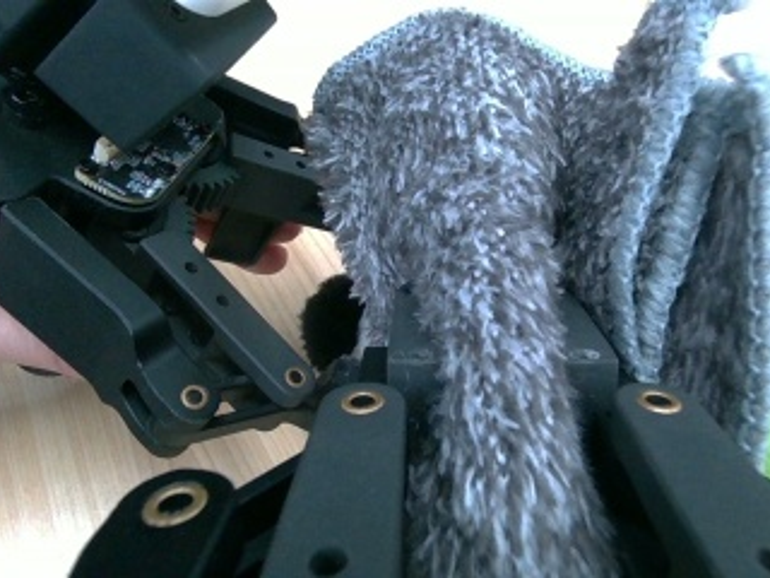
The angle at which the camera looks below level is 59°.
